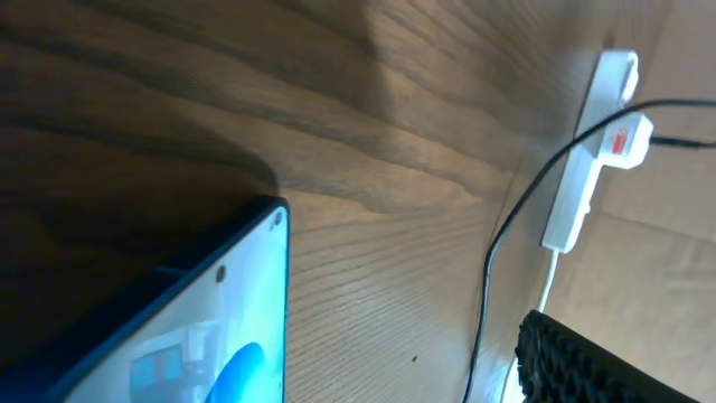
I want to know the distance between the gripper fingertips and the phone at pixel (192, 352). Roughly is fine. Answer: around 4 cm
